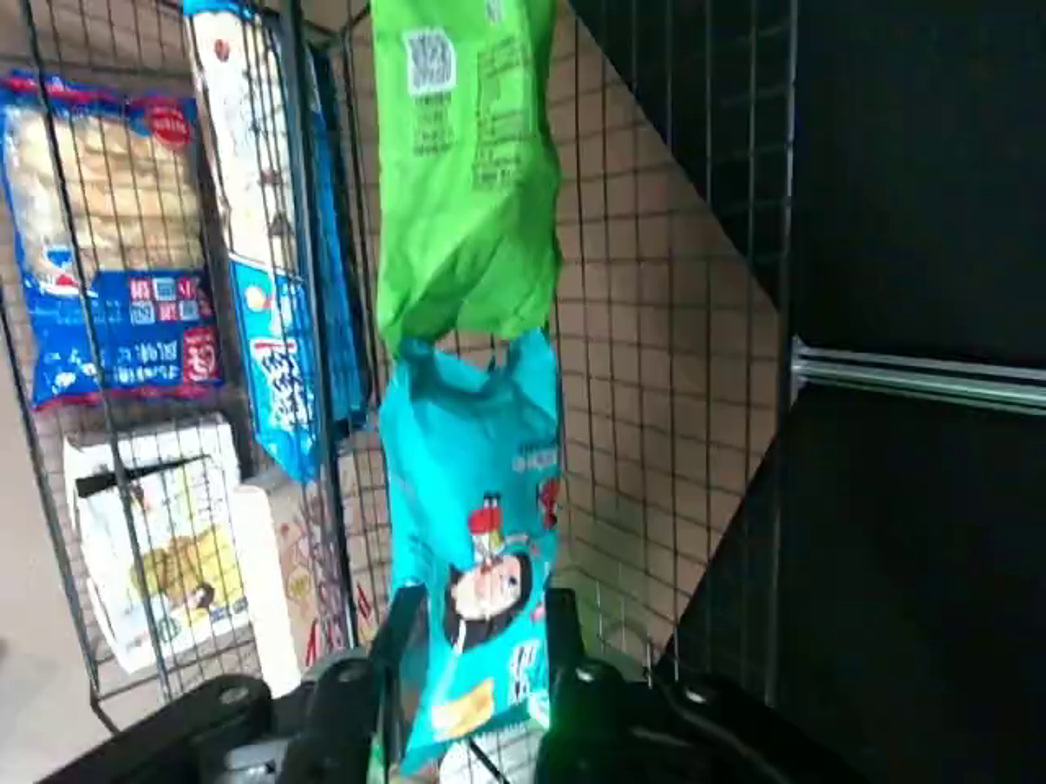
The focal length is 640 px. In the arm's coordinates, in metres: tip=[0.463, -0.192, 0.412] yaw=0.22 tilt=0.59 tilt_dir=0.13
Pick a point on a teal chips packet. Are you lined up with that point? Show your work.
Teal chips packet: at (474, 539)
Where the gripper would land: (459, 591)
Offset right in the picture ~ 0.004 m
Offset up in the picture ~ 0.014 m
Picture right, in the arm's axes = (cos(yaw), sin(yaw)) = (cos(0.22), sin(0.22)) = (0.976, 0.218)
Picture up, in the arm's axes = (-sin(yaw), cos(yaw)) = (-0.218, 0.976)
Move = offset right * picture right + offset up * picture up = 0.004 * (0.976, 0.218) + 0.014 * (-0.218, 0.976) = (0.001, 0.015) m
Goal = tip + move = (0.463, -0.192) + (0.001, 0.015) = (0.464, -0.177) m
Distance to move = sqrt(0.001**2 + 0.015**2) = 0.015 m
Lined up (within 0.02 m)? 0.015 < 0.02, so yes
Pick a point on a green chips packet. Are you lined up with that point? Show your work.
Green chips packet: at (468, 164)
Where the gripper would land: (459, 591)
Offset right in the picture ~ 0.009 m
Offset up in the picture ~ 0.111 m
Picture right, in the arm's axes = (cos(yaw), sin(yaw)) = (cos(0.22), sin(0.22)) = (0.976, 0.218)
Picture up, in the arm's axes = (-sin(yaw), cos(yaw)) = (-0.218, 0.976)
Move = offset right * picture right + offset up * picture up = 0.009 * (0.976, 0.218) + 0.111 * (-0.218, 0.976) = (-0.015, 0.110) m
Goal = tip + move = (0.463, -0.192) + (-0.015, 0.110) = (0.448, -0.082) m
Distance to move = sqrt((-0.015)**2 + 0.110**2) = 0.111 m
Lined up (within 0.02 m)? 0.111 >= 0.02, so no
